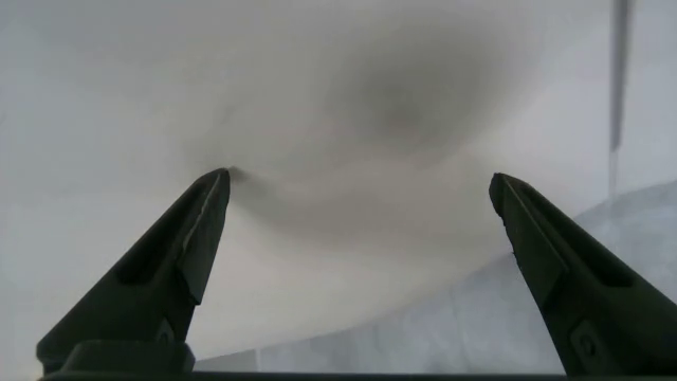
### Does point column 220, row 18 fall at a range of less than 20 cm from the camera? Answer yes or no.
yes

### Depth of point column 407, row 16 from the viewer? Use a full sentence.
As far as I can tell, point column 407, row 16 is 11.2 cm from the camera.

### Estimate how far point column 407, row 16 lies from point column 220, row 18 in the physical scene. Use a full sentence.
A string stretched from point column 220, row 18 to point column 407, row 16 would measure 5.8 cm.

